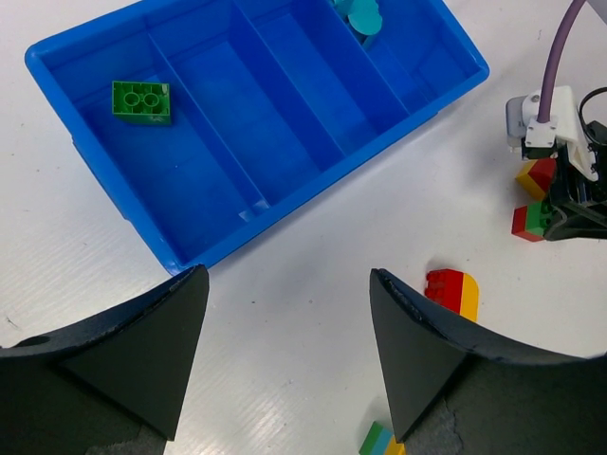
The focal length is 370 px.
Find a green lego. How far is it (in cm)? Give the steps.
Location: (142, 103)
Endpoints: (112, 103), (169, 103)
Size in the image = 169 - 112 = 57 px
Real size ≈ 4.8 cm
Depth = focal length * real size / size in the image = 370 * 4.8 / 57 = 31.2 cm
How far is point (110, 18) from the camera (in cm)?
27.4
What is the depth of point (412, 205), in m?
0.402
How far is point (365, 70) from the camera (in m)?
0.363
